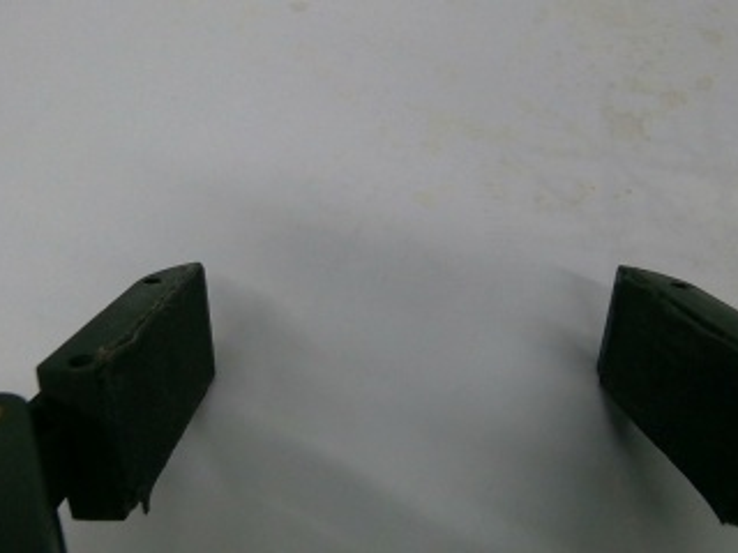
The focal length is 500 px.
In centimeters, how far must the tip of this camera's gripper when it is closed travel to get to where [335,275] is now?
1.9

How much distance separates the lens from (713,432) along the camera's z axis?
69 millimetres

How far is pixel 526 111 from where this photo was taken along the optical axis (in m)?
0.14

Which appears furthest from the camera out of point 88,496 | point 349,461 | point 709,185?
point 709,185

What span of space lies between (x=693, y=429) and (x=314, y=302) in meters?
0.08

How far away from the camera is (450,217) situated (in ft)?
0.42

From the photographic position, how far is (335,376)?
11.0 cm

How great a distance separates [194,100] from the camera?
0.14 meters

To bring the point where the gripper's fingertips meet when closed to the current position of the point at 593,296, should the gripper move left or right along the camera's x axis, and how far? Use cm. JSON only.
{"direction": "right", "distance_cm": 4.5}

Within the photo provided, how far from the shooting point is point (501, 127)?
140 millimetres

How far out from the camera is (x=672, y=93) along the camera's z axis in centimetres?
14.7

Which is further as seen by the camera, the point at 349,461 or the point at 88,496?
the point at 349,461

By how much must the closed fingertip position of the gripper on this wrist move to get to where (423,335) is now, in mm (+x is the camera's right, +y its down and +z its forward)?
(5, 7, 2)

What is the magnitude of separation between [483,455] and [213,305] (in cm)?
6.9

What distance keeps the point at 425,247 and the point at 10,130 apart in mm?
120

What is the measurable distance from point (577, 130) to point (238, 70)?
0.10 m

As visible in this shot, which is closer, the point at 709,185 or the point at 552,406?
the point at 552,406

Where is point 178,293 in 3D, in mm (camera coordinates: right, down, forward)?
(-31, 3, 81)

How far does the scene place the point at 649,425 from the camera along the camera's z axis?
8.2 centimetres

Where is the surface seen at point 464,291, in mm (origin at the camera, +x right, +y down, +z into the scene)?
(23, 4, 119)

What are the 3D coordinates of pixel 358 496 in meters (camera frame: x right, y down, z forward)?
(-0.002, 0.044, 0.099)

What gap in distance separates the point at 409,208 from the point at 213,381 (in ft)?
0.21

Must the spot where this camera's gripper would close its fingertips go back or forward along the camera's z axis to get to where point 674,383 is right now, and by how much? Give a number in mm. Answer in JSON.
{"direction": "back", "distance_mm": 37}

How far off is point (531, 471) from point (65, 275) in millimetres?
115

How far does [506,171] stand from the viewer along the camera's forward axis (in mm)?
134

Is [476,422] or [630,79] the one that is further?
[630,79]

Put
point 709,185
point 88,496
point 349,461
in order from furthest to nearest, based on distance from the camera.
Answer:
point 709,185, point 349,461, point 88,496
